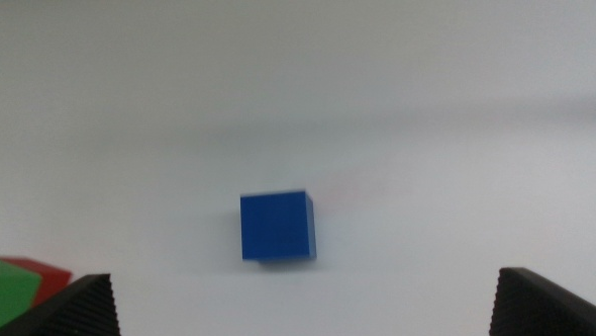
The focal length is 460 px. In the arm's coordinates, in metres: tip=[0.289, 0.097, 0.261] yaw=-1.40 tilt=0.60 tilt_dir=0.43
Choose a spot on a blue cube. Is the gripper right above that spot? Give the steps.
Blue cube: pixel (279, 237)
Spot straight below the gripper: (350, 292)
Offset right in the picture ≈ -0.049 m
Offset up in the picture ≈ 0.038 m
Picture right, in the arm's axes = (cos(yaw), sin(yaw)) = (cos(-1.40), sin(-1.40)) = (0.170, -0.985)
Picture up, in the arm's axes = (-sin(yaw), cos(yaw)) = (0.985, 0.170)
Move = offset right · picture right + offset up · picture up = -0.049 · (0.170, -0.985) + 0.038 · (0.985, 0.170) = (0.029, 0.055) m
Goal = tip + move = (0.289, 0.097) + (0.029, 0.055) = (0.318, 0.152) m
Length of the move = √(0.029² + 0.055²) = 0.062 m
Lined up (within 0.02 m)? 0.062 ≥ 0.02, so no
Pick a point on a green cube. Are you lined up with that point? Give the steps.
Green cube: pixel (2, 284)
Spot straight below the gripper: (350, 292)
Offset right in the picture ≈ -0.239 m
Offset up in the picture ≈ 0.003 m
Picture right, in the arm's axes = (cos(yaw), sin(yaw)) = (cos(-1.40), sin(-1.40)) = (0.170, -0.985)
Picture up, in the arm's axes = (-sin(yaw), cos(yaw)) = (0.985, 0.170)
Move = offset right · picture right + offset up · picture up = -0.239 · (0.170, -0.985) + 0.003 · (0.985, 0.170) = (-0.038, 0.236) m
Goal = tip + move = (0.289, 0.097) + (-0.038, 0.236) = (0.251, 0.333) m
Length of the move = √((-0.038)² + 0.236²) = 0.239 m
Lined up (within 0.02 m)? 0.239 ≥ 0.02, so no
